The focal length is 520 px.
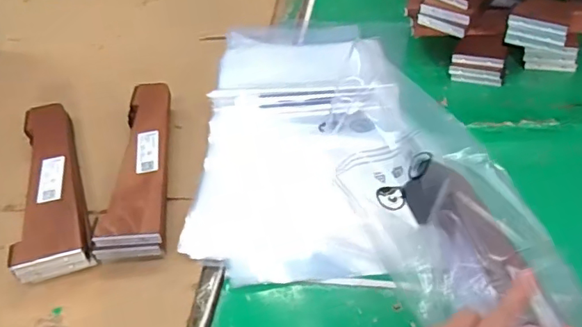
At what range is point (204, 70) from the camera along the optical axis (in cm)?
88.4

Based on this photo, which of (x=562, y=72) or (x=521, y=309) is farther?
(x=562, y=72)

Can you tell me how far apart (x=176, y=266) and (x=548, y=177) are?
1.616 ft

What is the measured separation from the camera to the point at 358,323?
56.3cm

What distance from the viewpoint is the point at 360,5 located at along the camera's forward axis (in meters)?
0.978

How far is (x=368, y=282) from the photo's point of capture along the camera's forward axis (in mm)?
583

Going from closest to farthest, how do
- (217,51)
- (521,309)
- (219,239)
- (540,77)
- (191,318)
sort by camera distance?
(521,309) < (191,318) < (219,239) < (540,77) < (217,51)

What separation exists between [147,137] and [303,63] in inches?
11.77

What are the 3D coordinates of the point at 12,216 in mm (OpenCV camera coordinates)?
(-374, 73, 717)

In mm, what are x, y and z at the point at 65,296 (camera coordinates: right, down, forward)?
(-264, 158, 620)

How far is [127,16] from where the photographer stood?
1.004 metres

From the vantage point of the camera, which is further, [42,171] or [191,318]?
[42,171]

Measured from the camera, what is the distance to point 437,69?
83.9 cm

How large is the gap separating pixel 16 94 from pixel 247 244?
1.644ft

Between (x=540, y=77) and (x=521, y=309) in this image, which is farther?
(x=540, y=77)

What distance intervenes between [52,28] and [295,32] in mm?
461

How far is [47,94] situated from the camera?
86.5cm

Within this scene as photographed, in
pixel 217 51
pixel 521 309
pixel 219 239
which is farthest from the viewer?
pixel 217 51

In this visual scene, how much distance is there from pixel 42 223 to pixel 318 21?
582 millimetres

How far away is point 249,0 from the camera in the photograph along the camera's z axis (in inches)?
39.84

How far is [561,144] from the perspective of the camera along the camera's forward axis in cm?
67.8

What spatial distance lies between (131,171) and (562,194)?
0.564 m

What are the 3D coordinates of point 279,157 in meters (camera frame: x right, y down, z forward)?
(-0.016, -0.008, 0.736)
